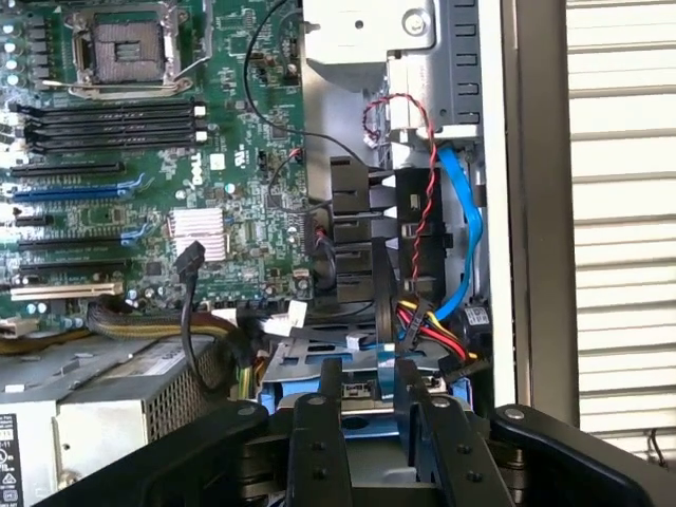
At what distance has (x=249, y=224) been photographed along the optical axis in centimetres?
35.9

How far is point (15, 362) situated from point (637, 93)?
562mm

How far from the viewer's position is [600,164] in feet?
1.275

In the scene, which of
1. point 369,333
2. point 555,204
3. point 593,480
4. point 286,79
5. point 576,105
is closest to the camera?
point 593,480

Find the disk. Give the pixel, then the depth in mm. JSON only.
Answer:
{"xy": [361, 424], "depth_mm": 262}

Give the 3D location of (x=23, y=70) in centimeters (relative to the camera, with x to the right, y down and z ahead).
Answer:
(-26.5, -15.8, 34.6)

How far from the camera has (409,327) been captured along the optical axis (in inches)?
7.33

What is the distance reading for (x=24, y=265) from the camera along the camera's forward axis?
1.140ft

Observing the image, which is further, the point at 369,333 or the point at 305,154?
the point at 305,154

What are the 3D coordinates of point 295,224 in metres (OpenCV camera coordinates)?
(-0.037, -0.029, 0.359)

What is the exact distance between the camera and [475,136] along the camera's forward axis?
0.214 meters

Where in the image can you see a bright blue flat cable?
(473, 225)

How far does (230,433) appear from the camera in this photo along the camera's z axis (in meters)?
0.091

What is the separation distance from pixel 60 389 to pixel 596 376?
1.448 ft

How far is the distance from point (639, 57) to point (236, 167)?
0.383m

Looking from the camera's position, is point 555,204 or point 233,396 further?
point 233,396

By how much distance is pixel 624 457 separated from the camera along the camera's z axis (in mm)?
84

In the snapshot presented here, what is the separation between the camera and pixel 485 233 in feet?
0.698

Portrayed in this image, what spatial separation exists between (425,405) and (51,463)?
0.211m
